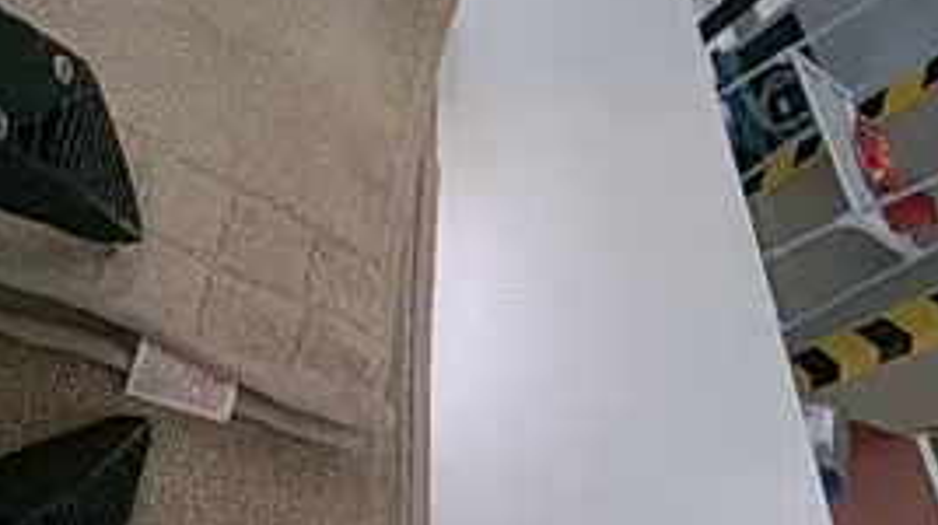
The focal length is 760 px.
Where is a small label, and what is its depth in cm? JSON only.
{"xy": [183, 386], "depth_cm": 20.8}
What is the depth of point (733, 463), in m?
0.357
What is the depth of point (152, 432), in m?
0.205
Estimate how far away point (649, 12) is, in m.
0.538
